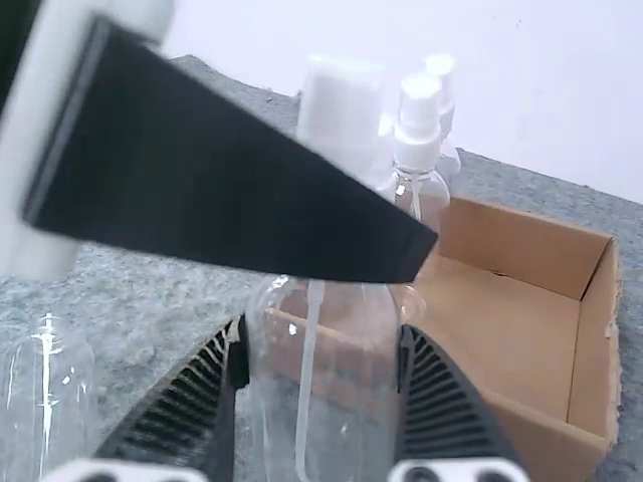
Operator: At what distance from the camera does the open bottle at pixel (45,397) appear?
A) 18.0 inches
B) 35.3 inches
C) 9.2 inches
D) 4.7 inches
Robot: C)
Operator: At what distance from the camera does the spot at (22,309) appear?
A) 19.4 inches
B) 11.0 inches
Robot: B)
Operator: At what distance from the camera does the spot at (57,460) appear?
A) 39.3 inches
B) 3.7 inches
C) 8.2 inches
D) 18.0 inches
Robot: C)
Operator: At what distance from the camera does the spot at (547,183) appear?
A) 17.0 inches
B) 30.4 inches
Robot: A)
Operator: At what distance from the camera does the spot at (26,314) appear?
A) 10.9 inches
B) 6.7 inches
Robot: A)
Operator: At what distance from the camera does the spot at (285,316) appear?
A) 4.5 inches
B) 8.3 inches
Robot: A)
